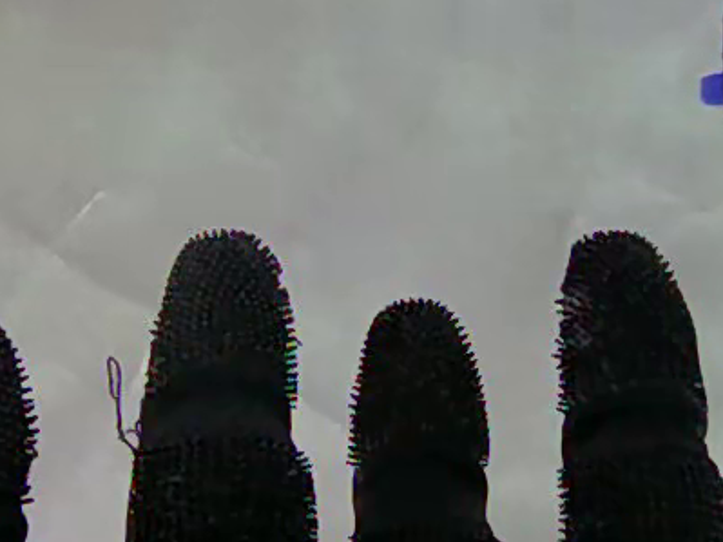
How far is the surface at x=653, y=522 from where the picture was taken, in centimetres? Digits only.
10.6
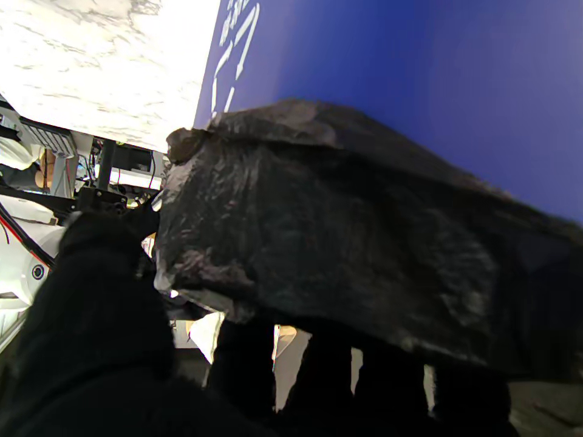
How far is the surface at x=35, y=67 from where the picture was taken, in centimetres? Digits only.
54.3
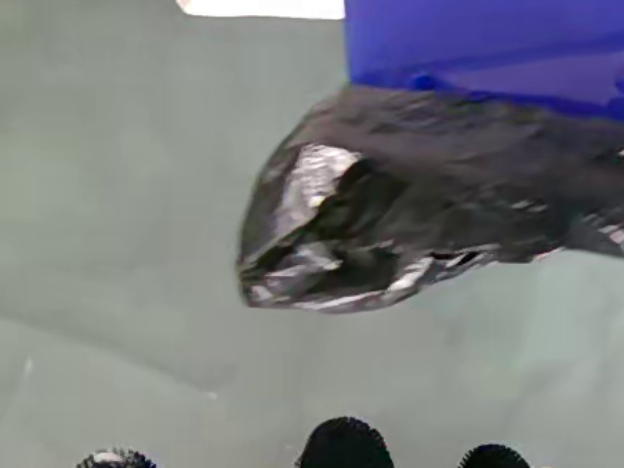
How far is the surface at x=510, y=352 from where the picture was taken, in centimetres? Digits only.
72.1
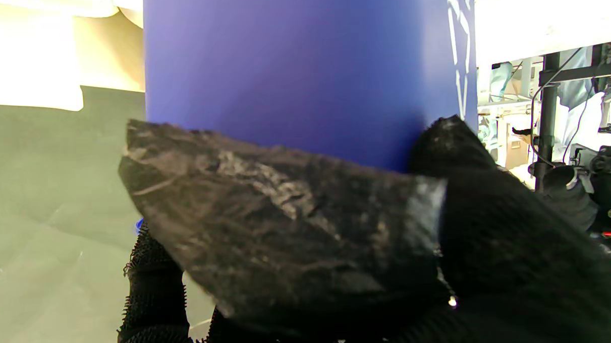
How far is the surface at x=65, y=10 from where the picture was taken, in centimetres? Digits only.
40.8
